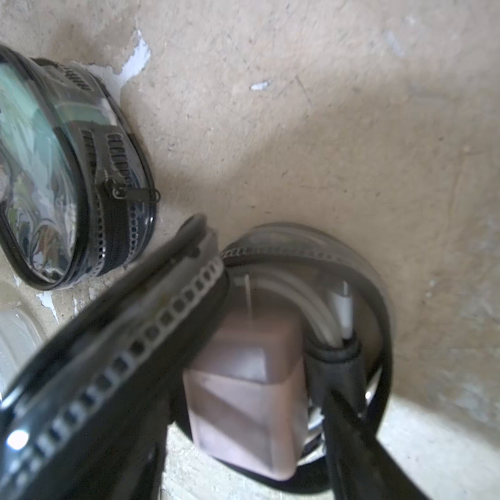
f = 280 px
**Question:** Using pixel coordinates with the origin at the top-left corner, does the black-rimmed pouch at (385, 346) have a smaller x value than the zipped pouch at (27, 173)? Format: JSON
**Answer:** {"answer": "no"}

**Question:** Which half of the photo, left or right, would you crop off to keep the zipped pouch at (27, 173)? Format: JSON
**Answer:** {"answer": "right"}

**Question:** Trimming the image upward from its lower edge, which of the black-rimmed pouch at (385, 346) or the mint plug at (19, 104) is the first to be trimmed off? Format: JSON
**Answer:** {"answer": "the black-rimmed pouch"}

**Question:** Measuring how far the mint plug at (19, 104) is from the black-rimmed pouch at (385, 346), with the tape's end hooked on the mint plug at (19, 104), which way does the tape run across the photo: left or right? Format: JSON
**Answer:** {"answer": "right"}

**Question:** If you faced the camera, which of your ears, right or left, would be farther from the mint plug at (19, 104)? Format: JSON
**Answer:** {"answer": "left"}

